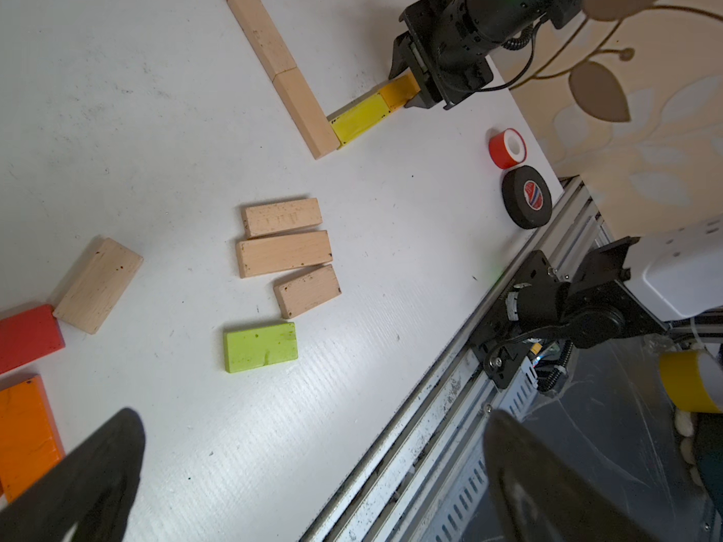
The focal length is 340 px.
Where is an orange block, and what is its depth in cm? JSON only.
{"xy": [23, 438], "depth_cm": 20.8}
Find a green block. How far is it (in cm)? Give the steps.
Position in the image: (256, 348)
Endpoints: (225, 353), (296, 341)
Size in the image = √((296 − 225)² + (353 − 341)²) = 72 px
Real size ≈ 5.9 cm
Distance from the camera = focal length × real size ÷ size in the image = 340 × 5.9 ÷ 72 = 27.9 cm
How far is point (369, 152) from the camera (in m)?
0.399
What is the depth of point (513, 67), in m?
0.603
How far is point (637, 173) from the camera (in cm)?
54.9
